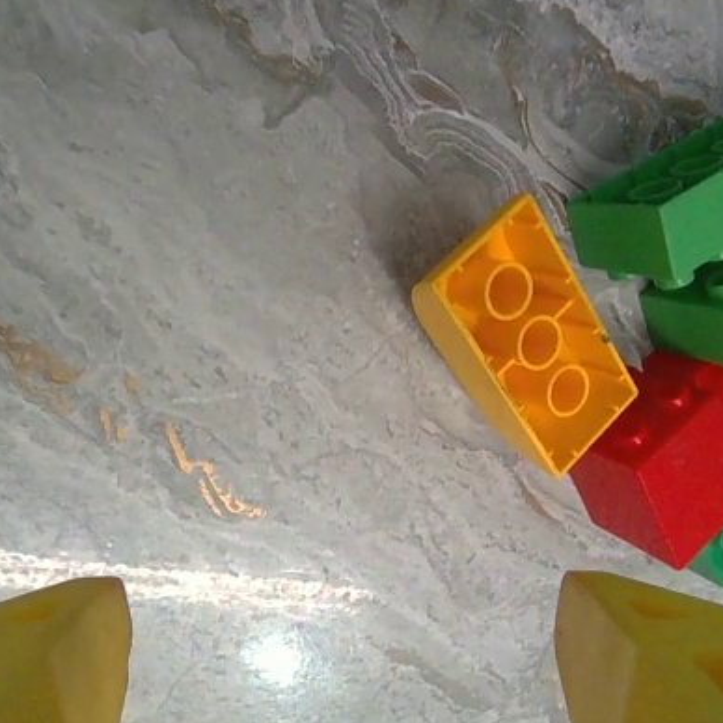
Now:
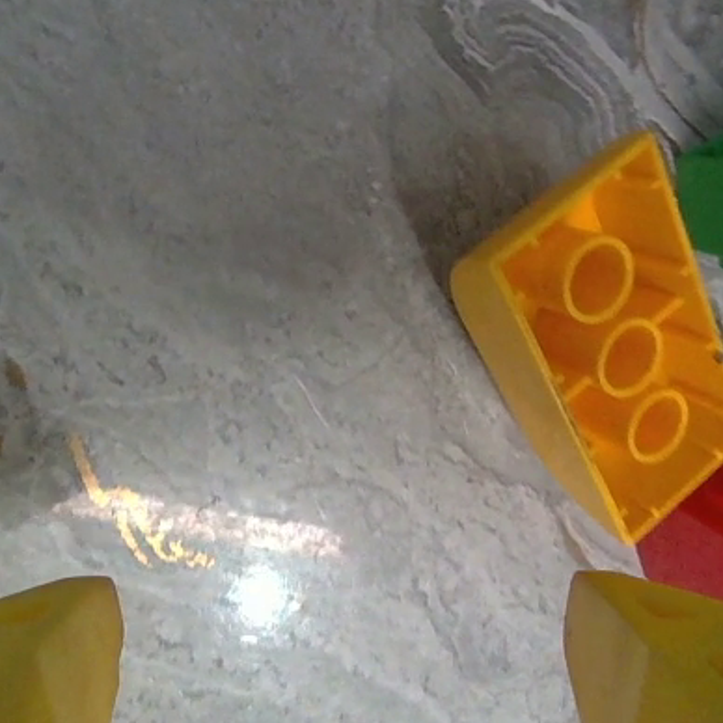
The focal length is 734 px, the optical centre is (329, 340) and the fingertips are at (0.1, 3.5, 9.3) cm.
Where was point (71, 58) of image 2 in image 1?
[160, 180]
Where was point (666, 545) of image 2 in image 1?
[585, 476]
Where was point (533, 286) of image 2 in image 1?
[464, 298]
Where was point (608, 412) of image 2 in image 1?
[529, 382]
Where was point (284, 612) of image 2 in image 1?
[318, 551]
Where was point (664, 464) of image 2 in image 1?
[576, 417]
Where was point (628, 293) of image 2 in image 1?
[531, 298]
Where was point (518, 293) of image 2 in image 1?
[454, 304]
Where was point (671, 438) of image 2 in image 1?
[579, 399]
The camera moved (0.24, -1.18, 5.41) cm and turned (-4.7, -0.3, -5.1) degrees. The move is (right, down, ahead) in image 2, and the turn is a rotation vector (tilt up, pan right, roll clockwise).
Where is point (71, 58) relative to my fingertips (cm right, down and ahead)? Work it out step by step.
Match in image 1: (160, 180)
Lens distortion: small
Without the rotation = (160, 180) rotated by (4.7, 0.3, 5.1) degrees = (178, 101)
Shift in x = 178 - 71 = 107 px
Pixels from centre = 178 - 329 = -151 px
Depth = (focal length * move right - pixels from centre * move ahead) / shift = (734 * 0.24 - (-151) * 5.41) / 107 = (176.16 - (-816.91)) / 107 = 993.07 / 107 = 9.3 cm
Right of the camera = (x - centre x) * depth / focal length = (71 - 329) * 9.3 / 734 = -3.3 cm
Down from the camera = (y - centre y) * depth / focal length = (58 - 340) * 9.3 / 734 = -3.6 cm
Offset = (right, down, depth) - fingertips = (-3.3, -3.6, 9.3) - (0.1, 3.5, 9.3) = (-3.4, -7.1, 0.0) cm
Between the fingers? no
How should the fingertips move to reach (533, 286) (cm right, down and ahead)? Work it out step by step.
Match in image 1: (464, 298)
Lens distortion: small
Without the rotation = (464, 298) rotated by (4.7, 0.3, 5.1) degrees = (475, 250)
Shift in x = 475 - 533 = -58 px
Pixels from centre = 475 - 329 = 146 px
Depth = (focal length * move right - pixels from centre * move ahead) / shift = (734 * 0.24 - 146 * 5.41) / (-58) = (176.16 - 789.86) / (-58) = -613.7 / (-58) = 10.6 cm
Right of the camera = (x - centre x) * depth / focal length = (533 - 329) * 10.6 / 734 = 2.9 cm
Down from the camera = (y - centre y) * depth / focal length = (286 - 340) * 10.6 / 734 = -0.8 cm
Offset = (right, down, depth) - fingertips = (2.9, -0.8, 10.6) - (0.1, 3.5, 9.3) = (2.8, -4.3, 1.3) cm
Between the fingers? no
